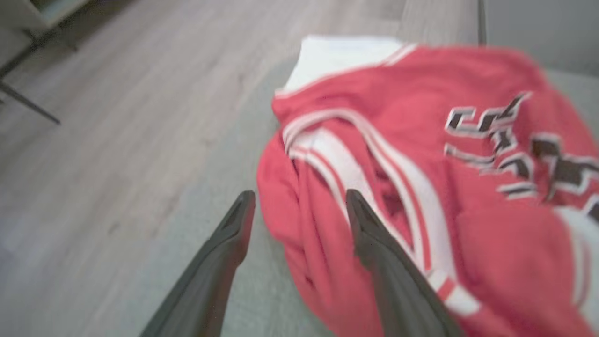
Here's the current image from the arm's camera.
Q: how far away is pixel (248, 155) from the camera in this shot
A: about 21.1 centimetres
Q: Depth reading at pixel (343, 304)?
A: about 9.2 centimetres
Q: What's the camera's distance to pixel (78, 129)?
A: about 84.1 centimetres
Q: Can you estimate how far pixel (244, 220) is from pixel (147, 130)?
A: about 88.8 centimetres
Q: For my depth test, please say which of pixel (244, 309) and pixel (244, 220) is the farther object.
A: pixel (244, 309)
Q: What's the straight distance from pixel (248, 155) over to pixel (343, 304)?
A: about 15.4 centimetres
Q: Is pixel (147, 130) nearer to the point the photo was taken from than pixel (551, 286)?
A: no
